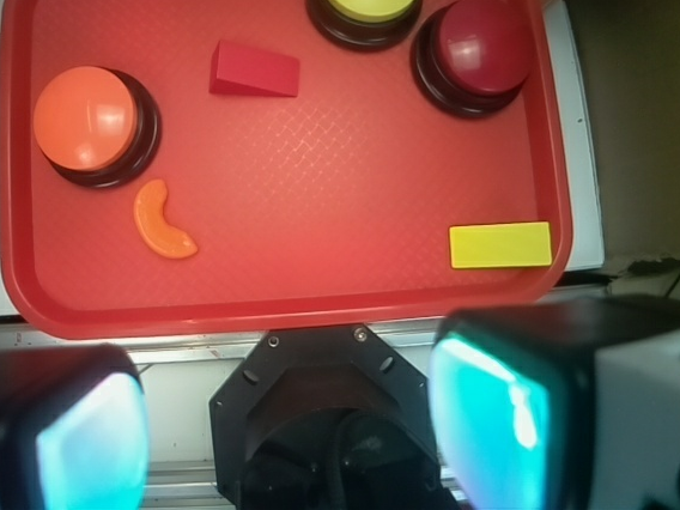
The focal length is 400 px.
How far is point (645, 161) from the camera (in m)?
0.254
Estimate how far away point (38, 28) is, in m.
0.288
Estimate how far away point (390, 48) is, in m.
0.291
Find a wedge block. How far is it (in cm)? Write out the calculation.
Pixel: (254, 70)
Endpoints: (210, 67), (299, 73)
Apparent size = √((299 - 210)² + (73 - 67)²) = 89 px
Physical size ≈ 6.3 cm
Depth = focal length × physical size / apparent size = 400 × 6.3 / 89 = 28.3 cm
